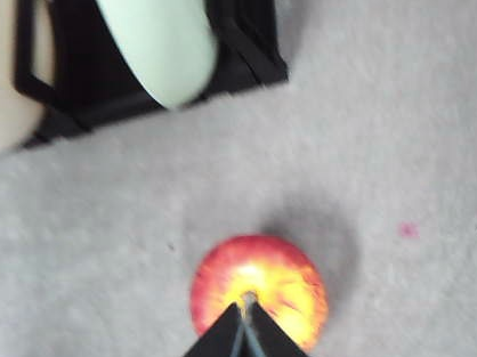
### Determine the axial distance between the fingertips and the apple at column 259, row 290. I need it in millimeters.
118 millimeters

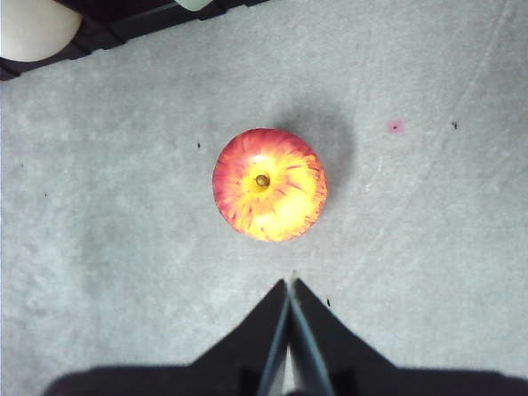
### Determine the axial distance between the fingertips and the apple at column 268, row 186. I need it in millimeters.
123 millimeters

